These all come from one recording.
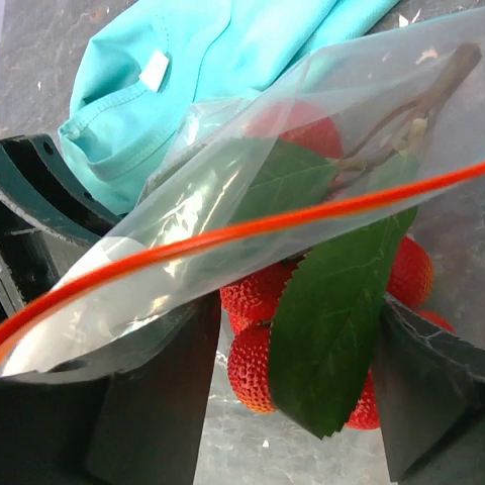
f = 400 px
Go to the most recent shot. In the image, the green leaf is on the right.
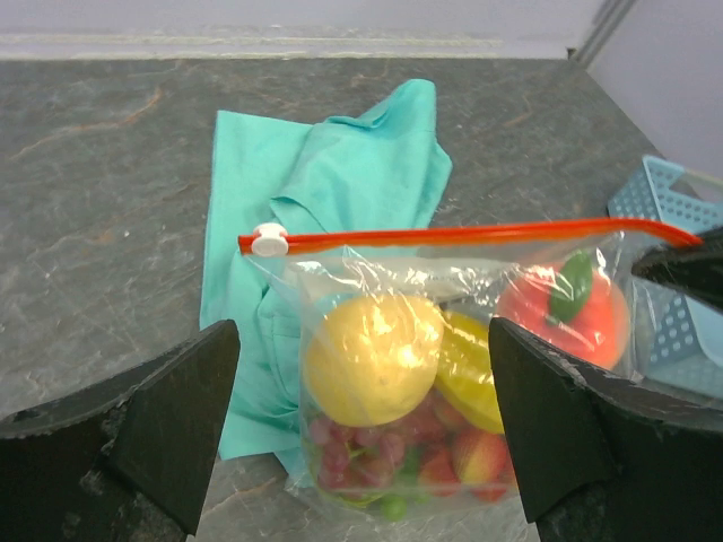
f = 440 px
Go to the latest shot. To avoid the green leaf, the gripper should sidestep left.
